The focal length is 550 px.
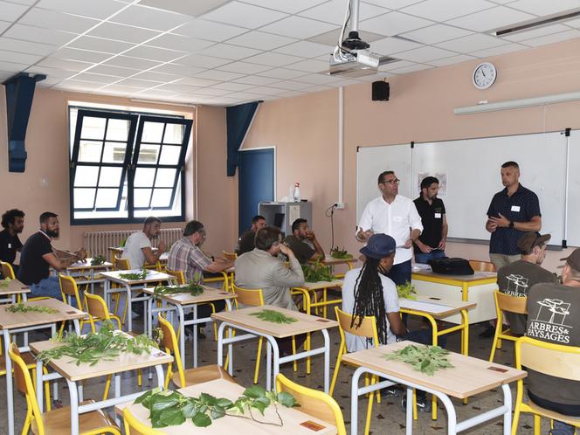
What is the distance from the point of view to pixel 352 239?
28.4 feet

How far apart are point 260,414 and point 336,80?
664 centimetres

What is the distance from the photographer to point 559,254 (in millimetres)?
6101

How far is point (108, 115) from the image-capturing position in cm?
952

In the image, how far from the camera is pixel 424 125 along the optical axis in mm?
7402

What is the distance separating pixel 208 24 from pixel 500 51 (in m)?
3.34

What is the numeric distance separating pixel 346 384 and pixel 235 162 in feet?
23.0

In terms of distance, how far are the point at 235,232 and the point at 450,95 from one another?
542 centimetres

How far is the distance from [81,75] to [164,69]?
135cm

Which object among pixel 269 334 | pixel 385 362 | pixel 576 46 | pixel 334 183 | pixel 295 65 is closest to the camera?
pixel 385 362

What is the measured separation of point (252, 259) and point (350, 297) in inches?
47.3

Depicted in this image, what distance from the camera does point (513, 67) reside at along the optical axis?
6.39 m

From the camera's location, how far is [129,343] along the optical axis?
2925mm

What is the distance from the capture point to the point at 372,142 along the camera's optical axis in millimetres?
8177

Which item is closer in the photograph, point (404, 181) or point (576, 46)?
point (576, 46)

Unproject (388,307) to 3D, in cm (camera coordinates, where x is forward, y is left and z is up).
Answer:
(363, -64, -58)

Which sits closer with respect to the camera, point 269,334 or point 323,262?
point 269,334

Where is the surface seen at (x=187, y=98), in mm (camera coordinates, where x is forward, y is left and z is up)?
(9732, 1805, 2096)

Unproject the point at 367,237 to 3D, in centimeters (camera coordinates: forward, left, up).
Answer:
(541, -75, -19)

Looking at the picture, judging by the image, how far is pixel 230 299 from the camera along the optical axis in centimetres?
463

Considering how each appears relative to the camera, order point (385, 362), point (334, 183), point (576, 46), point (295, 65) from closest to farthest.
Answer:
1. point (385, 362)
2. point (576, 46)
3. point (295, 65)
4. point (334, 183)

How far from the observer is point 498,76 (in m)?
6.53

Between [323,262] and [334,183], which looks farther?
[334,183]
